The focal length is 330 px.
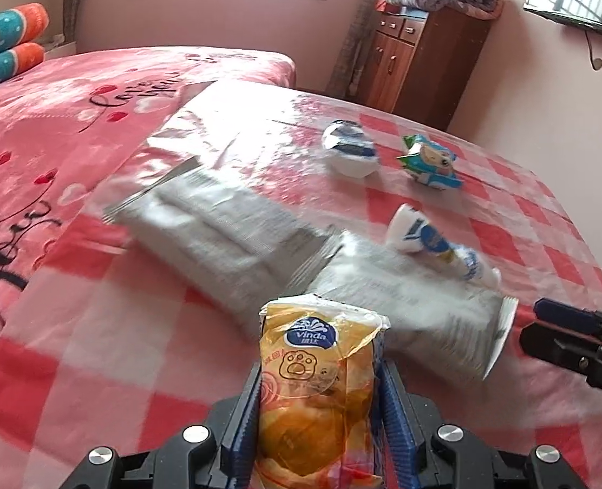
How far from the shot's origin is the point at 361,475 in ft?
0.254

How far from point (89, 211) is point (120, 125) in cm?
43.8

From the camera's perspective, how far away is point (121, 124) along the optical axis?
554 mm

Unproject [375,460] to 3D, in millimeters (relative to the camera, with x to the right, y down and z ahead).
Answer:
(22, 65, 83)

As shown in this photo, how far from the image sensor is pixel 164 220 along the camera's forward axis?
0.190m

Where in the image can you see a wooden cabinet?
(414,59)

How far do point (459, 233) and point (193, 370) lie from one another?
25.5 centimetres

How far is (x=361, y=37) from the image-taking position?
2068mm

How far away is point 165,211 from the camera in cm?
19.6

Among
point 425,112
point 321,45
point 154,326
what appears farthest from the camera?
point 321,45

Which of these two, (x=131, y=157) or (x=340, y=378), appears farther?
(x=131, y=157)

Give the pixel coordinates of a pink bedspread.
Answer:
[4, 193]

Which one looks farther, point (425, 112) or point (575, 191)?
point (425, 112)

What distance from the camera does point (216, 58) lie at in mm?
1153

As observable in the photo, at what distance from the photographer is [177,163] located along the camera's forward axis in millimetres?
280

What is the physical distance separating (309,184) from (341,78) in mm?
2372

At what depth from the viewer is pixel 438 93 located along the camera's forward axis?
1392 mm

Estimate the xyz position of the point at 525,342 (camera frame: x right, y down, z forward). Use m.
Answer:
(0.117, 0.048, 0.137)

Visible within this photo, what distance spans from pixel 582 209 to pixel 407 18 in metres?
1.291

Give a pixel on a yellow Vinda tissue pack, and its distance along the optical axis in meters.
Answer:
(318, 398), 0.092 meters
